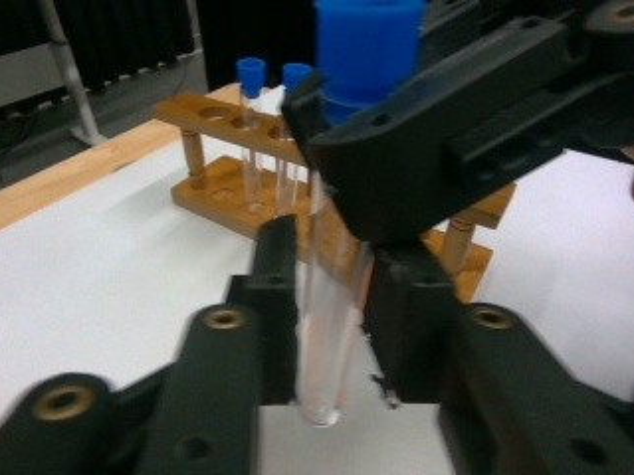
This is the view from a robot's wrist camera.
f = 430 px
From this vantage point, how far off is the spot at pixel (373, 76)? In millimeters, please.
68 millimeters
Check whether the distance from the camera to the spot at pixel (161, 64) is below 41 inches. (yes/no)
no
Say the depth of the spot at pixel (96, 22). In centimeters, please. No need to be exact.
195 centimeters
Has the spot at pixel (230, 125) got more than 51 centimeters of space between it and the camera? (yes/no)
no
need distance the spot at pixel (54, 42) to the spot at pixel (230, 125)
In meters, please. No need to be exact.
1.56 meters
